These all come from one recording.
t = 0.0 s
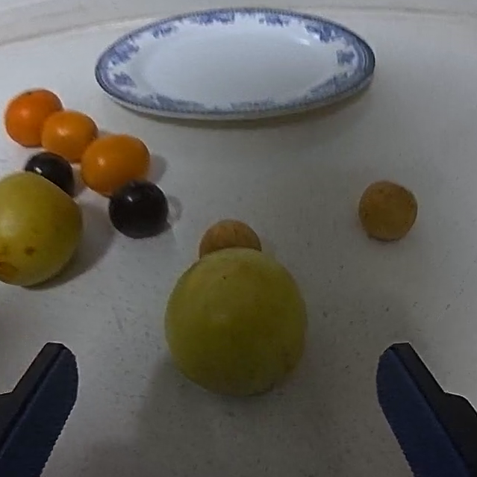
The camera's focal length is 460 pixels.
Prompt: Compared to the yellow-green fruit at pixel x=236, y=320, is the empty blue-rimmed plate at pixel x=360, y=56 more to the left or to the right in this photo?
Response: Right

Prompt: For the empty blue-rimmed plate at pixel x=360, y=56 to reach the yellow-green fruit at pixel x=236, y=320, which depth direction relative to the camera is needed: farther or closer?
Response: Closer

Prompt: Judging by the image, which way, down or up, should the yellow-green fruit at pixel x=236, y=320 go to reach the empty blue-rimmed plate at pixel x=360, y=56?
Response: Up

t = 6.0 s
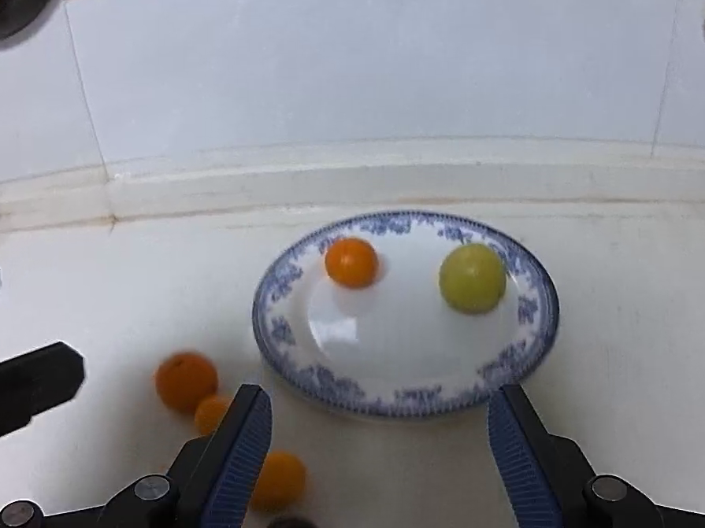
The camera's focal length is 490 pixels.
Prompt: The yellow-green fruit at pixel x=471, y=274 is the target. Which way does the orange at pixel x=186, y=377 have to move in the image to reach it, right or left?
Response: Right

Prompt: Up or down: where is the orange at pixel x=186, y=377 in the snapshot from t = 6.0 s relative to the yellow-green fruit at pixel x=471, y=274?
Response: Down

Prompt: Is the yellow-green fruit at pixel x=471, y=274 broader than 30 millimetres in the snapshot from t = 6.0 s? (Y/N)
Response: Y

